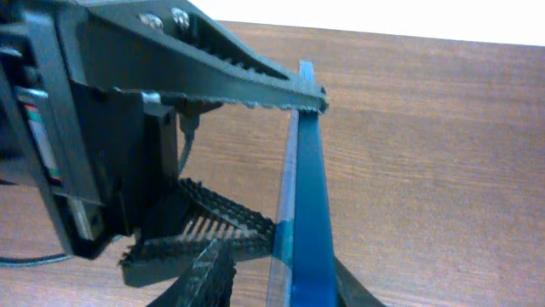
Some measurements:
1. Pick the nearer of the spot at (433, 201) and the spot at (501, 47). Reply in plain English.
The nearer one is the spot at (433, 201).
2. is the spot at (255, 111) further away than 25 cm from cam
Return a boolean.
true
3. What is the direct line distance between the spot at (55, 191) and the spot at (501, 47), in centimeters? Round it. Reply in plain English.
59 cm
